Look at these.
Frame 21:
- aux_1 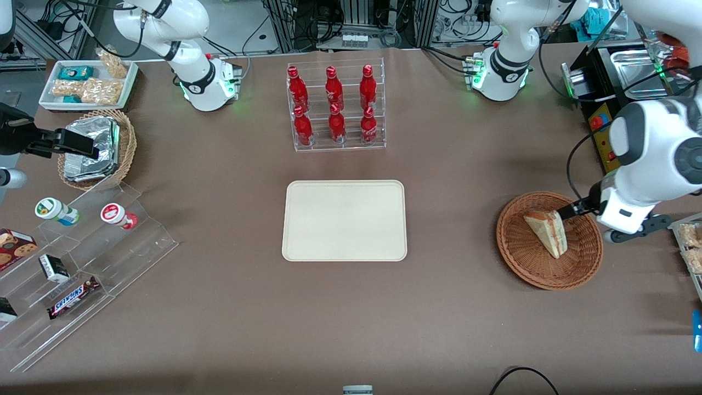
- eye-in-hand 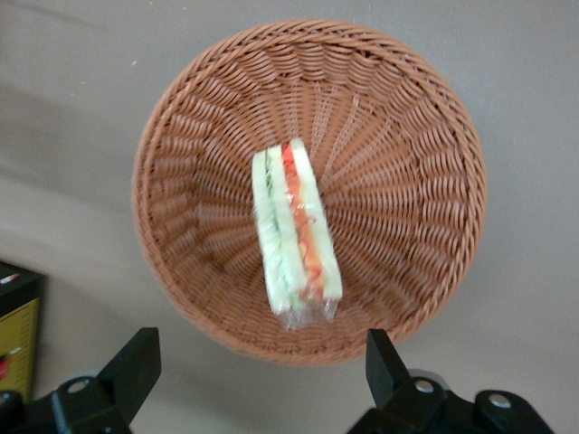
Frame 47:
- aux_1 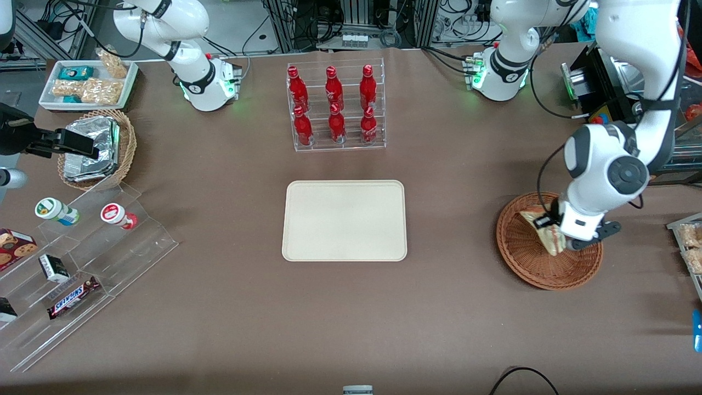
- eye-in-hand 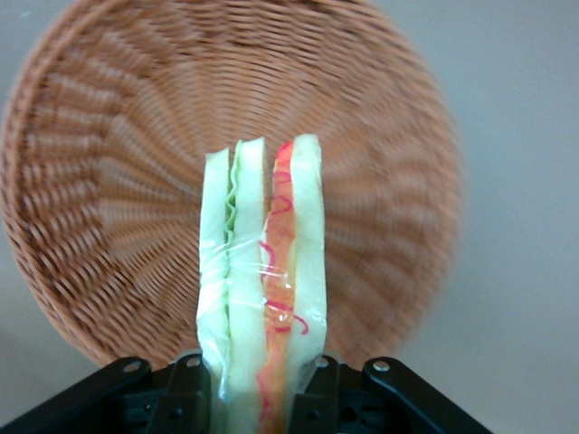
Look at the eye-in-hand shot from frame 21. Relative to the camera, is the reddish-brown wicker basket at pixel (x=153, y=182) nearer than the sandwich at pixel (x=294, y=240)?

No

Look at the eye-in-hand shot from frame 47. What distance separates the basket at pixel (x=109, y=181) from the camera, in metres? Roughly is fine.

Around 0.27 m.

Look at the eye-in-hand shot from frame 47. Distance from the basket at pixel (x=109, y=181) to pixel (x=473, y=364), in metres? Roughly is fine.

About 0.32 m, straight-line.

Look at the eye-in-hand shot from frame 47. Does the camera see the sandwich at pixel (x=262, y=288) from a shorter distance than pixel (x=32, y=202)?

Yes

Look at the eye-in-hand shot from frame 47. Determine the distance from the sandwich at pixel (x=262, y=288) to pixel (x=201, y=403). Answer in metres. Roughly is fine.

Around 0.04 m, point to point.

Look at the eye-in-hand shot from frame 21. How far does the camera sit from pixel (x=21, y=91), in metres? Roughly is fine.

About 0.35 m.

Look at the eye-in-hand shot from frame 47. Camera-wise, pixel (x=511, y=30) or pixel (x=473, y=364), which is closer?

It's pixel (x=511, y=30).

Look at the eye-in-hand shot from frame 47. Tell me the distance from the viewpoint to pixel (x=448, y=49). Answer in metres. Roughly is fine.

Estimated at 0.24 m.

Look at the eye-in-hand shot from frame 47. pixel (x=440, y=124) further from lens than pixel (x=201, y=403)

Yes

